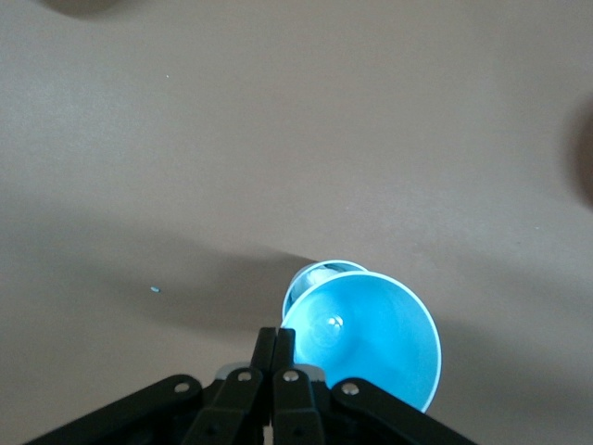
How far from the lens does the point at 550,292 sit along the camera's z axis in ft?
1.17

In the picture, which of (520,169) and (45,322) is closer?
(45,322)

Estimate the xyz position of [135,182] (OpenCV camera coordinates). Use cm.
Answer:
(-14.7, -4.0, 32.1)

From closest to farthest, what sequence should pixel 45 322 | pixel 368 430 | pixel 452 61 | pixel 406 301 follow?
pixel 368 430 → pixel 406 301 → pixel 45 322 → pixel 452 61

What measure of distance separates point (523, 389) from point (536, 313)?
0.08 meters

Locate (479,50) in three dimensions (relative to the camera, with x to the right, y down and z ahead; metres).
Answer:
(0.177, -0.173, 0.350)

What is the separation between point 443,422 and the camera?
0.34 metres

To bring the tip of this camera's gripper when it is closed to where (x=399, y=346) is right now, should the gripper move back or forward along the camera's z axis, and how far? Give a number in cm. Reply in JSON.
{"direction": "forward", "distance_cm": 2.2}

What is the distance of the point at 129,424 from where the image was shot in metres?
0.09

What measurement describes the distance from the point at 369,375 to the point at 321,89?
0.25 metres

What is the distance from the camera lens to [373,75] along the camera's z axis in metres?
0.34

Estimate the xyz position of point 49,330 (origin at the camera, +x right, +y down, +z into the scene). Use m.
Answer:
(-0.221, 0.092, 0.314)

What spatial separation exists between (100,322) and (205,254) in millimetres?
110

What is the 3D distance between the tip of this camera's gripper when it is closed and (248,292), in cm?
17.0

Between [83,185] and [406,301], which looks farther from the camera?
[83,185]

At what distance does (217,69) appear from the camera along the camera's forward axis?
1.077 ft

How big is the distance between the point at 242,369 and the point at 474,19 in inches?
15.36

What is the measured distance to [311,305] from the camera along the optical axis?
240 millimetres

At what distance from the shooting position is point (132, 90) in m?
0.32

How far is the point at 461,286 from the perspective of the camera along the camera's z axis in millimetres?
347

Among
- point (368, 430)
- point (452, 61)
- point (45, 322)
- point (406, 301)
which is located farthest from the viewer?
point (452, 61)

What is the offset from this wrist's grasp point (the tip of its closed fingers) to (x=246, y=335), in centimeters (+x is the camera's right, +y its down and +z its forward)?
(-3.8, 3.8, 16.5)

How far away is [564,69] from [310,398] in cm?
42.0

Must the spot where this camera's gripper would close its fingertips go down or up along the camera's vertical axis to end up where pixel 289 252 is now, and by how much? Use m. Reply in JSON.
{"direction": "up", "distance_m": 0.038}

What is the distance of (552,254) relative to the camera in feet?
1.17

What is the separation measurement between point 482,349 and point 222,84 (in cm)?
35.4
